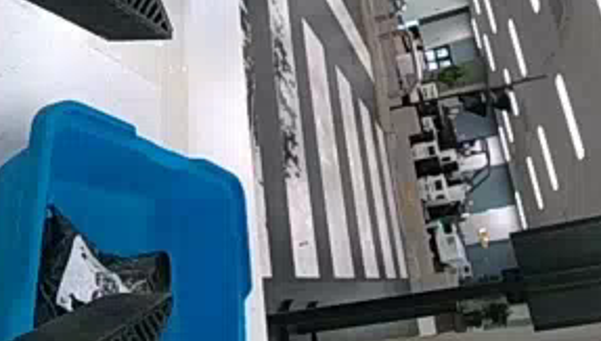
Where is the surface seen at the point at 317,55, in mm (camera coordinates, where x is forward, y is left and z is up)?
(4179, -162, 1064)

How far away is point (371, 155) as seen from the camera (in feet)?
18.373

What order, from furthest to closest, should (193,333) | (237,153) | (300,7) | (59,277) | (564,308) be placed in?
(300,7), (564,308), (237,153), (193,333), (59,277)

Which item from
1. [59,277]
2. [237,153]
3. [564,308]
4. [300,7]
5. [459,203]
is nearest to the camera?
[59,277]

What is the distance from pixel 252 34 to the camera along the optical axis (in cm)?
282.1

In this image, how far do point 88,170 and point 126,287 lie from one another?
0.311ft

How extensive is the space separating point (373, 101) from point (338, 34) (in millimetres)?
1661

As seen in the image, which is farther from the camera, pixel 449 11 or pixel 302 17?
pixel 449 11

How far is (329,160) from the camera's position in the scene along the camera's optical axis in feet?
12.570

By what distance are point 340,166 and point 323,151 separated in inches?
17.26

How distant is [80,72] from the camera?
414mm

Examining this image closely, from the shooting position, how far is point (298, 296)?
8.808 feet

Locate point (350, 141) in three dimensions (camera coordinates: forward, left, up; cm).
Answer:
(469.0, -52.9, 30.6)

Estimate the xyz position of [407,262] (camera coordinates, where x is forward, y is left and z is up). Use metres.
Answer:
(6.629, -1.585, -1.359)

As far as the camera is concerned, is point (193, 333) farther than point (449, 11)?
No

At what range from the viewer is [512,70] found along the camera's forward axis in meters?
6.858

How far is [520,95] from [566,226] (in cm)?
610.9

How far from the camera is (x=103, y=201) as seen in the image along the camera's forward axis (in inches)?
15.80

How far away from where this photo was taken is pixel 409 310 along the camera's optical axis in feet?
5.168

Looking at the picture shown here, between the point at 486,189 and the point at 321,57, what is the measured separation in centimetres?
486.7

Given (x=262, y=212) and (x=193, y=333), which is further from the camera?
(x=262, y=212)

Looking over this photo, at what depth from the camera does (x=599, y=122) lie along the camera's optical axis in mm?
4881

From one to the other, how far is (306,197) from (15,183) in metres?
2.863
